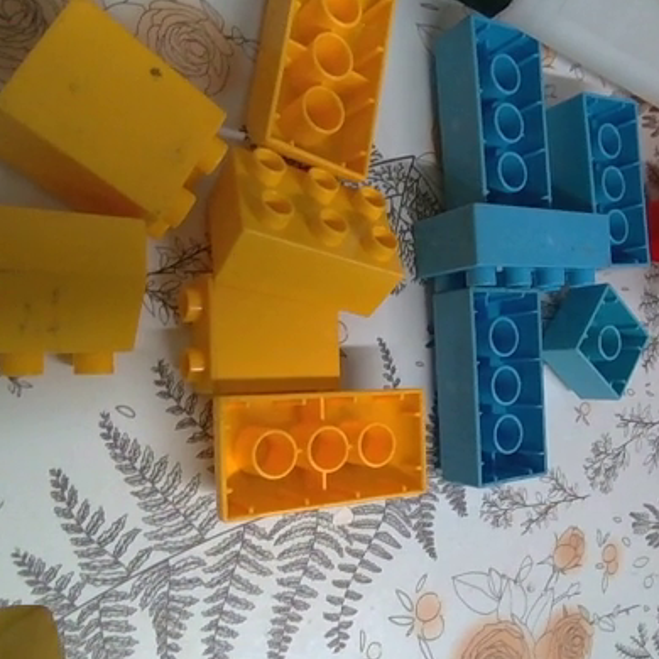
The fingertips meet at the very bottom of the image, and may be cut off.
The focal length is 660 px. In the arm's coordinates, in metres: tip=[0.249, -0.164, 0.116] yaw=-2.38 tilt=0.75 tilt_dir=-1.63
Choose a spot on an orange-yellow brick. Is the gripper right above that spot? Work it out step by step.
Orange-yellow brick: at (318, 453)
Going straight down, the gripper lands at: (172, 528)
Gap right in the image ≈ 0.036 m
Gap up in the image ≈ 0.019 m
Image right, in the arm's axes = (cos(yaw), sin(yaw)) = (cos(-2.38), sin(-2.38)) = (-0.724, -0.690)
Image up, in the arm's axes = (-sin(yaw), cos(yaw)) = (0.690, -0.724)
Move = gap right × image right + gap up × image up = 0.036 × (-0.724, -0.690) + 0.019 × (0.690, -0.724) = (-0.013, -0.039) m
Target = tip + move = (0.249, -0.164) + (-0.013, -0.039) = (0.236, -0.203) m
Distance to move = √((-0.013)² + (-0.039)²) = 0.041 m
Lined up (within 0.02 m)? 0.041 ≥ 0.02, so no
